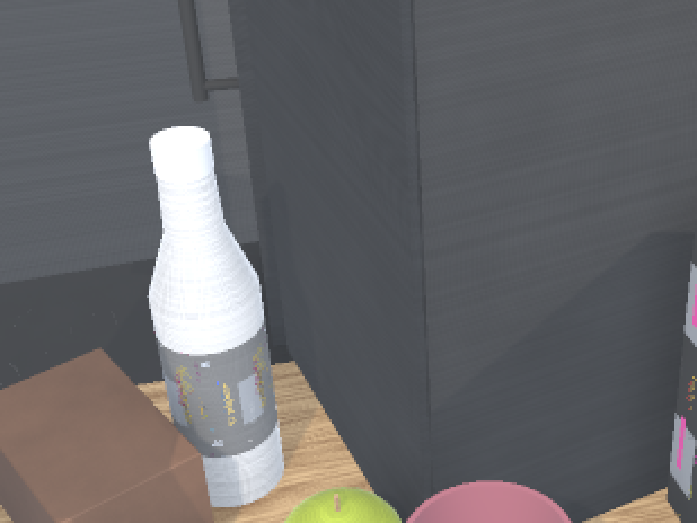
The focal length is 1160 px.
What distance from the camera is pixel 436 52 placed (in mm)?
479

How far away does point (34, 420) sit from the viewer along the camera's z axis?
0.677 meters

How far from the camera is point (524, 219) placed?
0.541 meters

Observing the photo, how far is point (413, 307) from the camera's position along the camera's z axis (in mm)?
548

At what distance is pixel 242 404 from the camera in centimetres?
67.4

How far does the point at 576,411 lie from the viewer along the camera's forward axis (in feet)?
2.043

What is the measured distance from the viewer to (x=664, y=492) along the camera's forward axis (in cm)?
68.7
